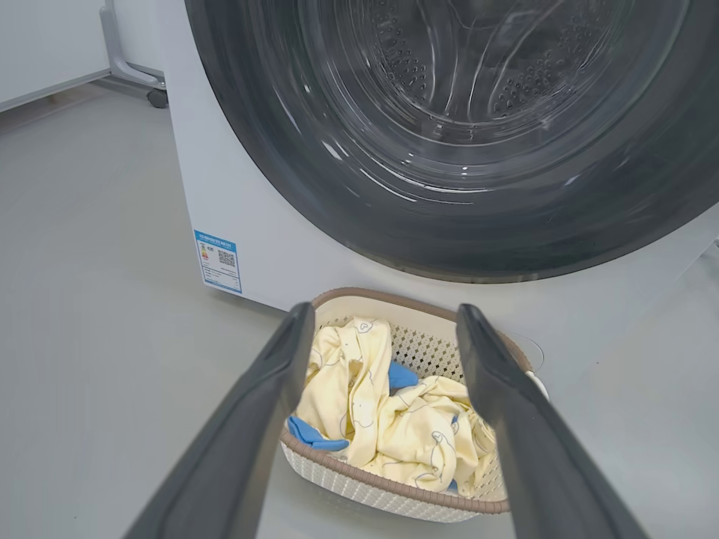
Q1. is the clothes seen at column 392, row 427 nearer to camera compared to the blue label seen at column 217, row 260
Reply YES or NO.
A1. YES

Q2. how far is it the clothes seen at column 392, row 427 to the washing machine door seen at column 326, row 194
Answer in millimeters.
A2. 290 millimetres

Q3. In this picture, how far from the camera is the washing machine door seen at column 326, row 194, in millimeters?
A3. 389 millimetres

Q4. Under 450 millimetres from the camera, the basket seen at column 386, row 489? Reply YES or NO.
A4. YES

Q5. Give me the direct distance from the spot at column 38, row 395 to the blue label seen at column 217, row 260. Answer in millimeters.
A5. 277 millimetres

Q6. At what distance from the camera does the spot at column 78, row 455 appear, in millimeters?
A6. 440 millimetres

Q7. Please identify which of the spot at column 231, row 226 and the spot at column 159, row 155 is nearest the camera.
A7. the spot at column 231, row 226

